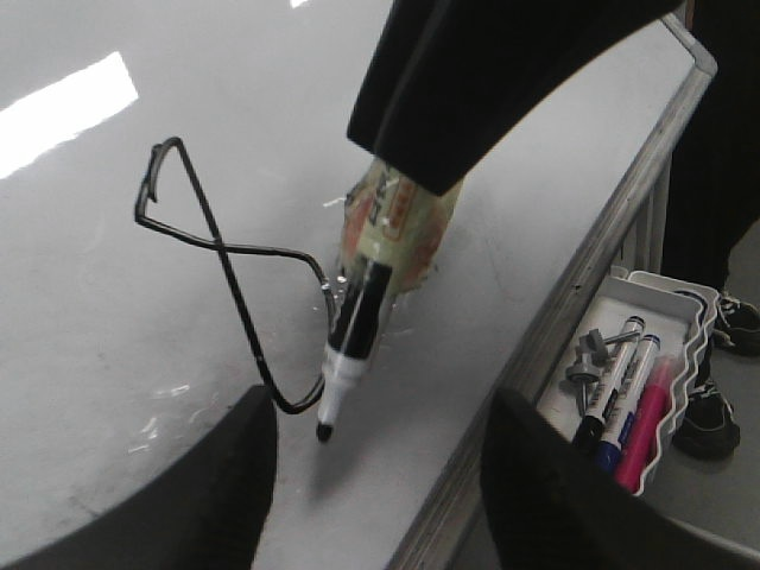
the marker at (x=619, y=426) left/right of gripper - Right
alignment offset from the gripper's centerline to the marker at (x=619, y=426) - Right 0.170 meters, down 0.180 meters
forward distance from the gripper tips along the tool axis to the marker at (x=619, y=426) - 0.245 meters
